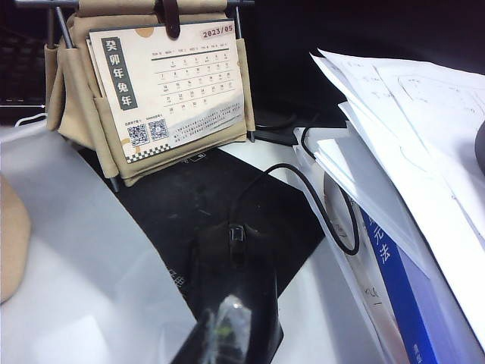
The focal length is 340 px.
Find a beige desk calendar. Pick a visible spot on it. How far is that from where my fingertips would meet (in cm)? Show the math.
Where the fingertips would meet: pixel (214, 315), depth: about 9.6 cm
Beige desk calendar: pixel (172, 92), depth: about 34.3 cm
Ahead = object depth - fingertip depth = 34.3 - 9.6 = 24.7 cm
Right of the fingertips: about -6.5 cm
Down from the fingertips: about -12.5 cm
Distance = sqrt(ahead^2 + right^2 + down^2) = sqrt(24.7^2 + (-6.5)^2 + (-12.5)^2) = 28.4 cm
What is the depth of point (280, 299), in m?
0.259
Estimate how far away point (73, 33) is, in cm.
27.7
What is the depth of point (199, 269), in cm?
22.7
